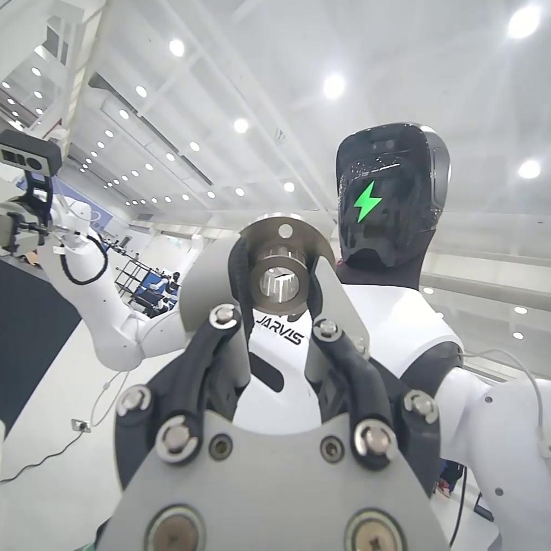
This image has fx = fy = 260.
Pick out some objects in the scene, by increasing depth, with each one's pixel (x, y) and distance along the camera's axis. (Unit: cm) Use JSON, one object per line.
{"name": "round ceiling light", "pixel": [525, 21], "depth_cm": 264.0}
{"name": "round ceiling light", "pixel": [529, 169], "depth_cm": 396.1}
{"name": "round ceiling light", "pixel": [333, 87], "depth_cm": 421.6}
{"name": "round ceiling light", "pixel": [177, 46], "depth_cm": 454.9}
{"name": "round ceiling light", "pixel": [240, 125], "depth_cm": 556.9}

